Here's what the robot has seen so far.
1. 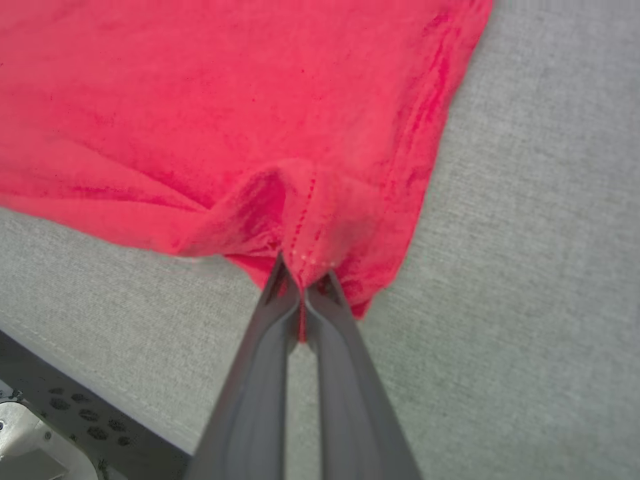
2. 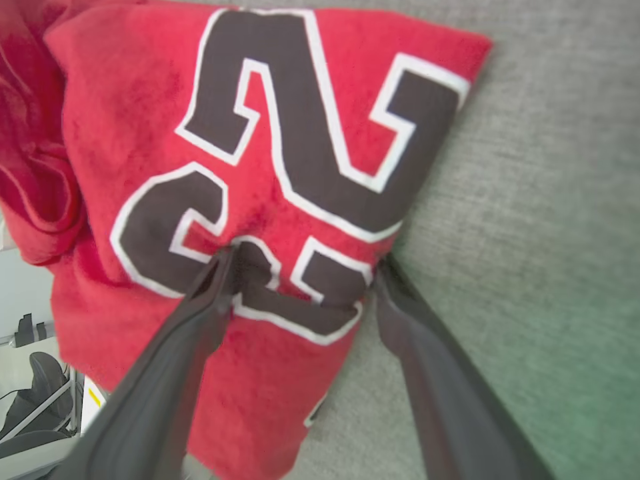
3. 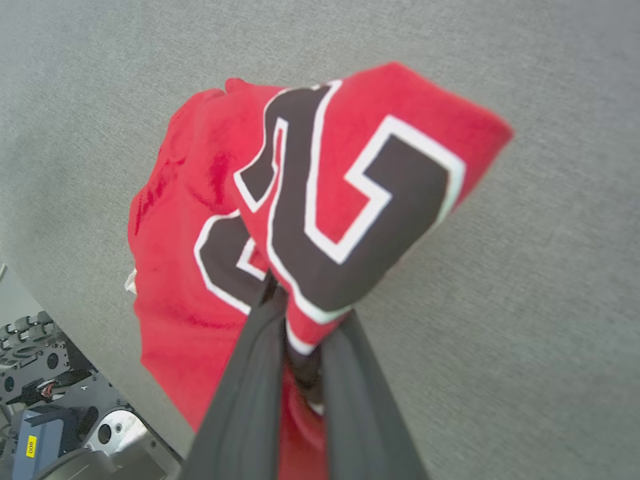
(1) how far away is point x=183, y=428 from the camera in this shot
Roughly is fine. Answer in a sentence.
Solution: The depth is 226 mm.
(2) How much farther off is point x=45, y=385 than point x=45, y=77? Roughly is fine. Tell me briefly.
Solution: Just about 196 mm.
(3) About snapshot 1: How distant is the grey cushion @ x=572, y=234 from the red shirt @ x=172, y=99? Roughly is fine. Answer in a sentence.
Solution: The distance is about 185 mm.
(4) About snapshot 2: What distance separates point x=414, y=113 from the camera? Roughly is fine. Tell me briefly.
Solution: Close to 75 mm.
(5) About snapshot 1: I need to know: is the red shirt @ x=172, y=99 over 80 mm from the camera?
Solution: Yes
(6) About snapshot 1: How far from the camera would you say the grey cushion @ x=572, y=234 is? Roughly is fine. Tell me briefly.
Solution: About 133 mm.
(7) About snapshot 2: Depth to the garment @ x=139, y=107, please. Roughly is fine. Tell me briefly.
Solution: Close to 105 mm.
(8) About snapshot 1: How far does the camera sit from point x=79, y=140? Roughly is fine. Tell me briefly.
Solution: Close to 153 mm.
